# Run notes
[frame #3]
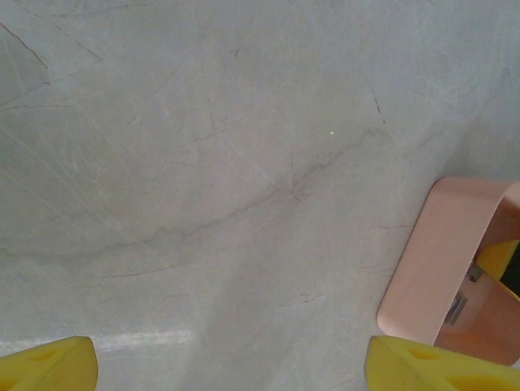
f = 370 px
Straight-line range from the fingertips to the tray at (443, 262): 20 centimeters.
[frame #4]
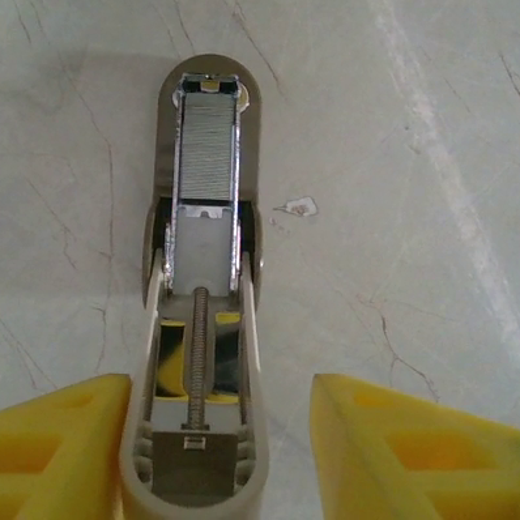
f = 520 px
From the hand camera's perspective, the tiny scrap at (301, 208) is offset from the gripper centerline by 1 centimeter up.
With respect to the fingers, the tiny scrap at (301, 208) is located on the right.
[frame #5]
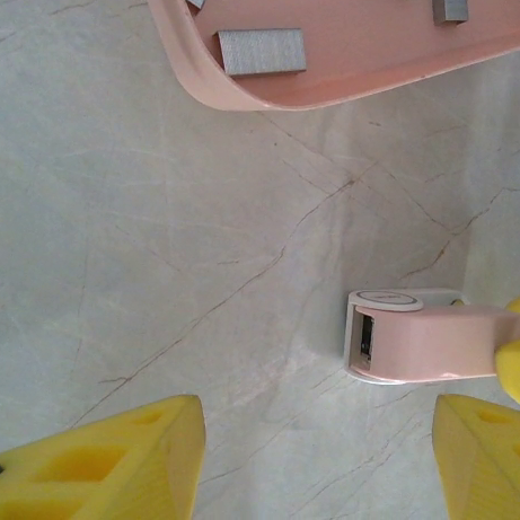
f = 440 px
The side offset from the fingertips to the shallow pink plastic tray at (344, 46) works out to 1 centimeter to the right.
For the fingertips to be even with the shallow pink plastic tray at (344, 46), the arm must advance 10 centimeters.
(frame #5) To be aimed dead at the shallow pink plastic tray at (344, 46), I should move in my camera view up.
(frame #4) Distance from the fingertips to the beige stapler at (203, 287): 3 centimeters.
